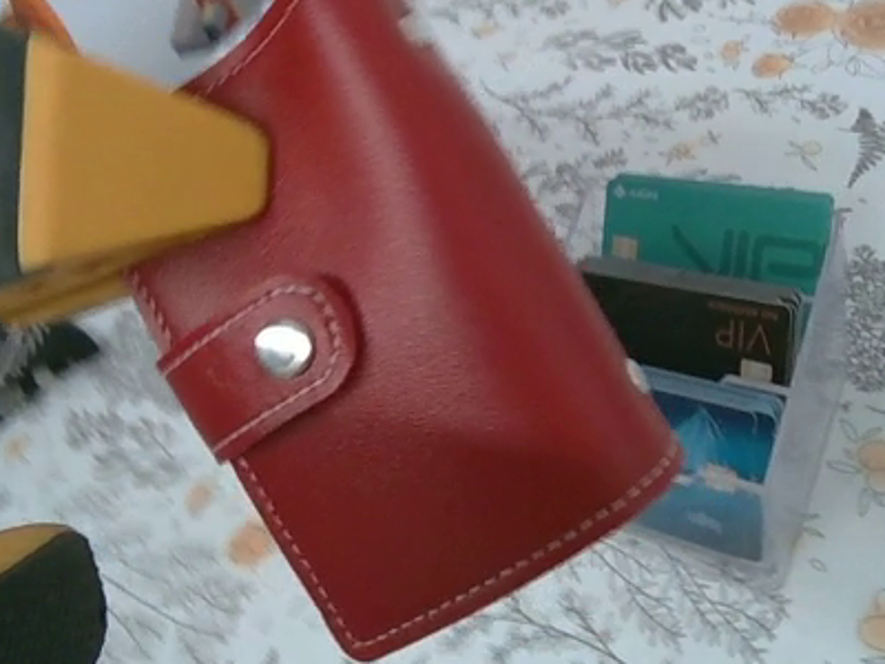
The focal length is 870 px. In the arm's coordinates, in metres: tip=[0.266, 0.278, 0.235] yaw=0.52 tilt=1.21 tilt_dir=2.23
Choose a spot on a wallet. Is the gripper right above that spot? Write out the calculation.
Wallet: pixel (428, 408)
Where the gripper would land: below the image
Gap right in the image ~ -0.027 m
Gap up in the image ~ 0.038 m
Image right, in the arm's axes = (cos(yaw), sin(yaw)) = (cos(0.52), sin(0.52)) = (0.868, 0.497)
Image up, in the arm's axes = (-sin(yaw), cos(yaw)) = (-0.497, 0.868)
Move = gap right * image right + gap up * image up = -0.027 * (0.868, 0.497) + 0.038 * (-0.497, 0.868) = (-0.042, 0.020) m
Goal = tip + move = (0.266, 0.278) + (-0.042, 0.020) = (0.224, 0.298) m
Length of the move = sqrt((-0.042)**2 + 0.020**2) = 0.047 m
Lined up (within 0.02 m)? 0.047 >= 0.02, so no
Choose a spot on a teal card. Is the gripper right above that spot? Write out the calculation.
Teal card: pixel (717, 229)
Where the gripper would land: below the image
Gap right in the image ~ 0.015 m
Gap up in the image ~ 0.183 m
Image right, in the arm's axes = (cos(yaw), sin(yaw)) = (cos(0.52), sin(0.52)) = (0.868, 0.497)
Image up, in the arm's axes = (-sin(yaw), cos(yaw)) = (-0.497, 0.868)
Move = gap right * image right + gap up * image up = 0.015 * (0.868, 0.497) + 0.183 * (-0.497, 0.868) = (-0.078, 0.166) m
Goal = tip + move = (0.266, 0.278) + (-0.078, 0.166) = (0.188, 0.444) m
Length of the move = sqrt((-0.078)**2 + 0.166**2) = 0.183 m
Lined up (within 0.02 m)? 0.183 >= 0.02, so no
